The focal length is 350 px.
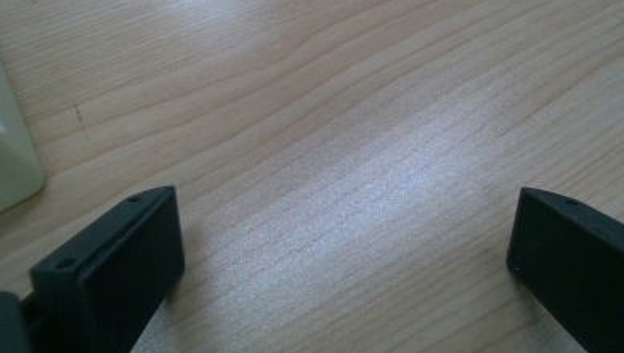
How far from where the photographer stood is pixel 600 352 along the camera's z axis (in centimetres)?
6.4

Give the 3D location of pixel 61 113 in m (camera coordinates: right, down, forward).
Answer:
(-0.090, -0.023, 0.125)

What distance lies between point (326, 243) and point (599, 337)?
0.063 metres

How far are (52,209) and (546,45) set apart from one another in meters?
0.187

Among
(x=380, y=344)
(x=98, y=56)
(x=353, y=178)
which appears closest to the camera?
(x=380, y=344)

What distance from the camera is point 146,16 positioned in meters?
0.148

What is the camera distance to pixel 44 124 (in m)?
0.123

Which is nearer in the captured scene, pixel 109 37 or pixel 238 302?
pixel 238 302

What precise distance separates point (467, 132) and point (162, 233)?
9.9cm

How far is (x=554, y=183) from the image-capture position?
0.357 ft

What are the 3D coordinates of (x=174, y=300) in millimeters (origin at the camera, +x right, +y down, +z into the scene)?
(-38, 34, 95)

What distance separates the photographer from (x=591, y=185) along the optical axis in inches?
4.27

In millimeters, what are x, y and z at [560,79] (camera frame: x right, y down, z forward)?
(93, -36, 128)

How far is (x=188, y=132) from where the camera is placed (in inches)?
4.73

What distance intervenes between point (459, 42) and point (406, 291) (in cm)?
10.1

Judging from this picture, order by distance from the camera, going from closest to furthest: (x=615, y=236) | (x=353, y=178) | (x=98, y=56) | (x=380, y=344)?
(x=615, y=236), (x=380, y=344), (x=353, y=178), (x=98, y=56)

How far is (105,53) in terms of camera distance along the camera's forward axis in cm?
13.8

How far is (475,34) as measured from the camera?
5.52 inches

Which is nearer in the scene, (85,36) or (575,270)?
(575,270)

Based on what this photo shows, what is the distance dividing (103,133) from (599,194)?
16.4cm

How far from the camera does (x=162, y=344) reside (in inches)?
3.54

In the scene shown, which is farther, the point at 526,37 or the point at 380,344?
the point at 526,37
